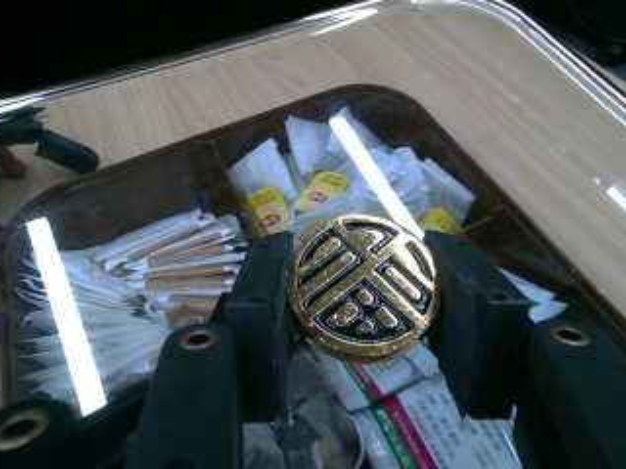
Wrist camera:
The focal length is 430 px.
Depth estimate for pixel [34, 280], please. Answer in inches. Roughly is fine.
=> It's 9 inches away.
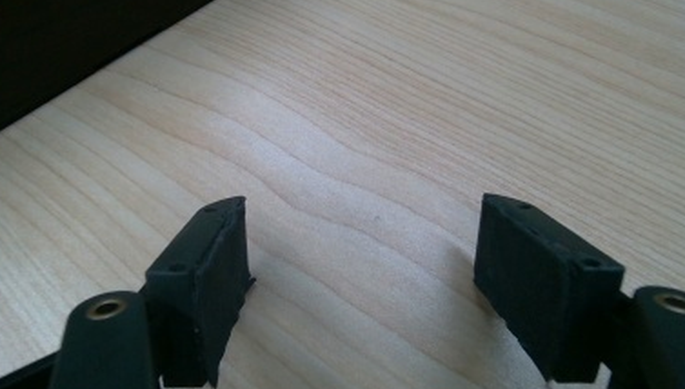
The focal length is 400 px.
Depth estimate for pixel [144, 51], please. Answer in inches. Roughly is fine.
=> It's 6 inches away.
